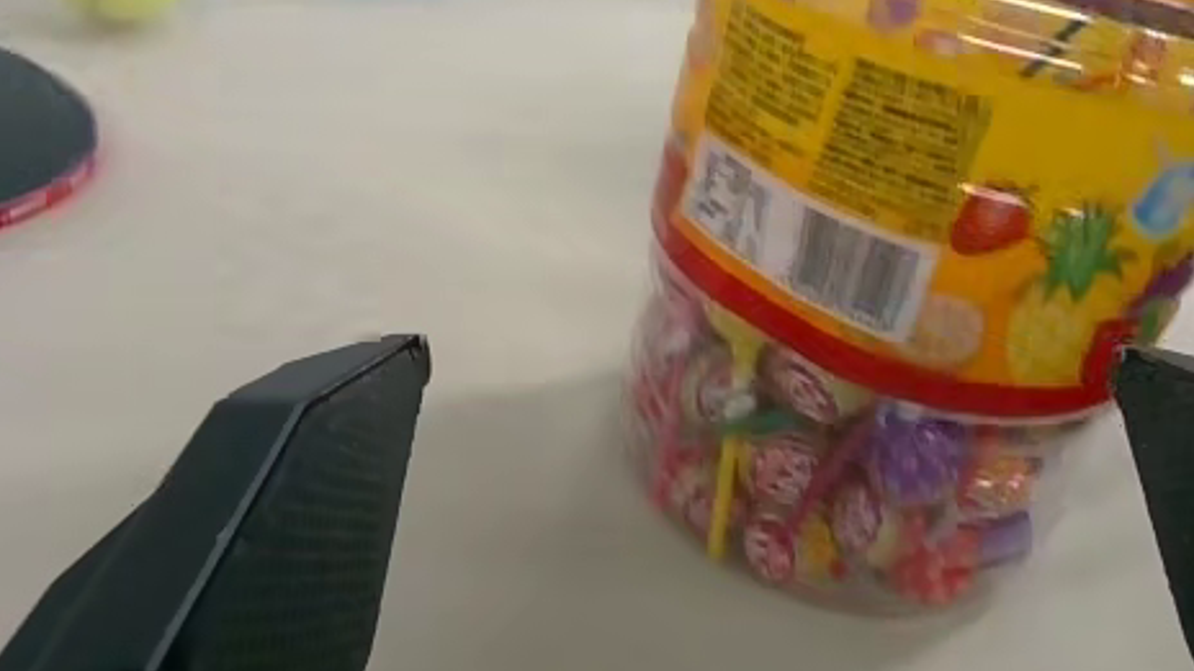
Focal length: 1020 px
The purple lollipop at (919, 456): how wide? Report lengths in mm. The purple lollipop at (919, 456): about 20 mm.
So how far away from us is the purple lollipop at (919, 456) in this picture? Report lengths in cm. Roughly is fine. Looks like 21 cm.
